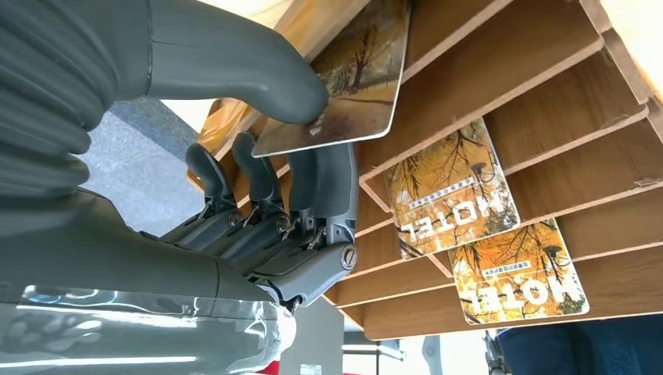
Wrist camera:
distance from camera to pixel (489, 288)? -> about 19.5 cm
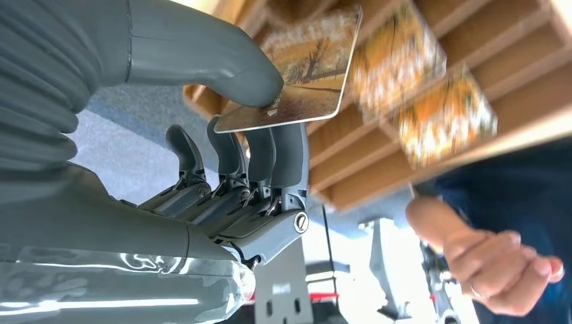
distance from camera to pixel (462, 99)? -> about 19.4 cm
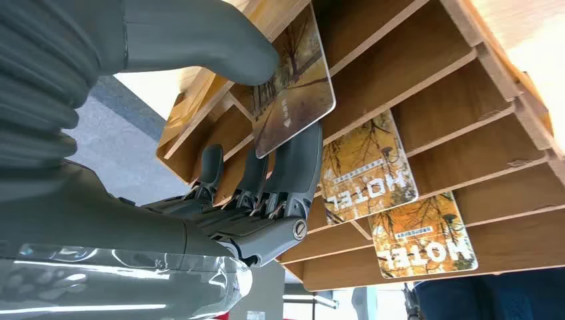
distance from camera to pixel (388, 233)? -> about 20.7 cm
